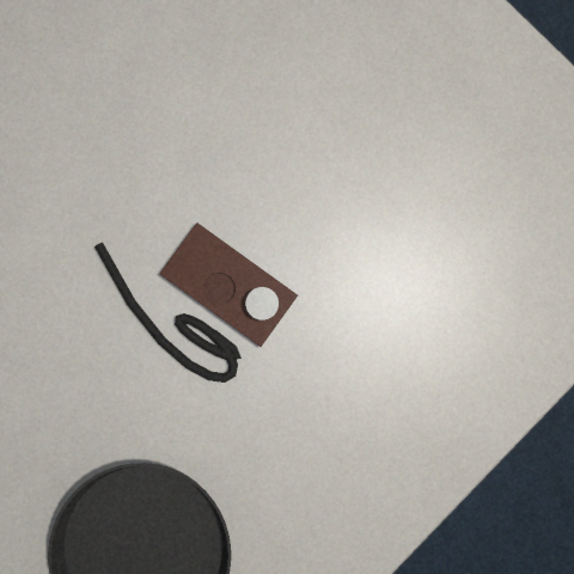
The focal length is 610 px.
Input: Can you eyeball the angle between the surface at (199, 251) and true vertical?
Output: 90°
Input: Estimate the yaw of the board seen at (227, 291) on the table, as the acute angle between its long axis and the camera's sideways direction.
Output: 36°
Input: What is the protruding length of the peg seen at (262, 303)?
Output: 0.4 inches
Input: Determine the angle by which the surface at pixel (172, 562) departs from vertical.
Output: 90°
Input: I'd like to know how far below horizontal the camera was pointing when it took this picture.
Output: 85°
